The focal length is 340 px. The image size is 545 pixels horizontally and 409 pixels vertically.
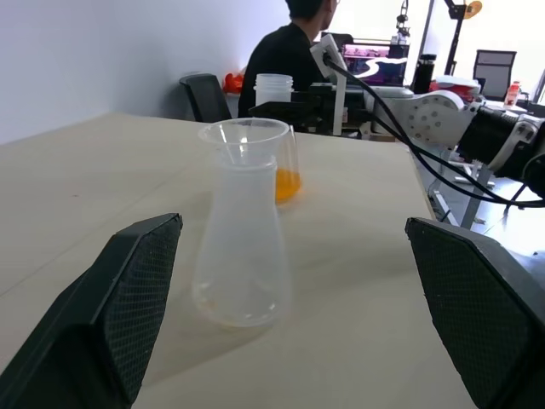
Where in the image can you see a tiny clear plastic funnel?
(242, 137)

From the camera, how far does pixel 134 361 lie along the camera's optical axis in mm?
68

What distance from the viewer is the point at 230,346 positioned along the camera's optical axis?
238 millimetres

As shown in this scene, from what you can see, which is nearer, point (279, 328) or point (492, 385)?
point (492, 385)

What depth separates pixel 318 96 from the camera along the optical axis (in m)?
0.361

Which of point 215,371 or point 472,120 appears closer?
point 215,371

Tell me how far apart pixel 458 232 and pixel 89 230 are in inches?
14.99

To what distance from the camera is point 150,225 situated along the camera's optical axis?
83 mm

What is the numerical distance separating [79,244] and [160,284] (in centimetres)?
31.4

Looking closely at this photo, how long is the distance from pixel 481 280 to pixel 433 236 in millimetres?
21

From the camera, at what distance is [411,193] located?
20.21 inches

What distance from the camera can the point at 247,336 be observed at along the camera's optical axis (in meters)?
0.246

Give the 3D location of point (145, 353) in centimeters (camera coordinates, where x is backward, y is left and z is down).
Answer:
(-7.3, 2.8, 3.2)

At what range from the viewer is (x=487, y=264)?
0.067 metres

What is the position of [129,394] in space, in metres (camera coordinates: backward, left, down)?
(-0.066, 0.028, 0.037)

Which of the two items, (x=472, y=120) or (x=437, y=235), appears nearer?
(x=437, y=235)

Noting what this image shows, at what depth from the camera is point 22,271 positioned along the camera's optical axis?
30.1cm

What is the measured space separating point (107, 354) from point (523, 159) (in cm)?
37.9
